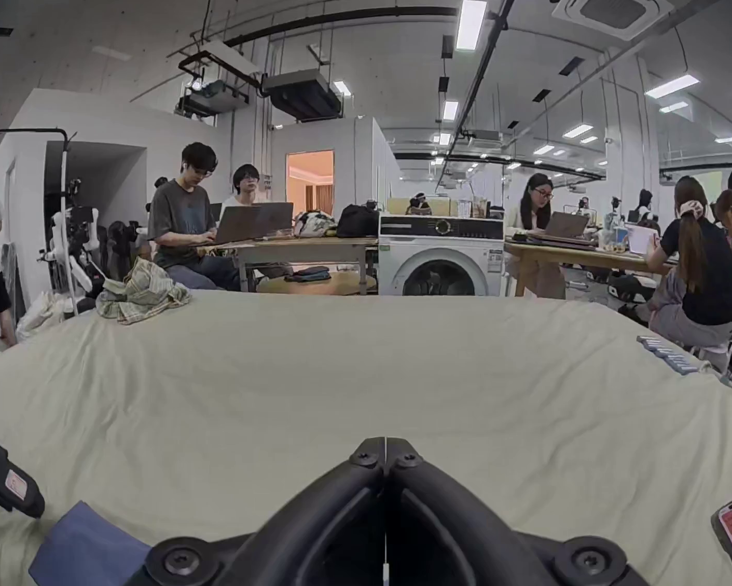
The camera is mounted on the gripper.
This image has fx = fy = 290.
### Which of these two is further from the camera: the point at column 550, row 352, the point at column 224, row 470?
The point at column 550, row 352.

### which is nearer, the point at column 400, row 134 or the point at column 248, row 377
The point at column 248, row 377.

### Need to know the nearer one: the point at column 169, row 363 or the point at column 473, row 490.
The point at column 473, row 490.

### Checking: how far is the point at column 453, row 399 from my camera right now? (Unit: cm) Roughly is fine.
40 centimetres.

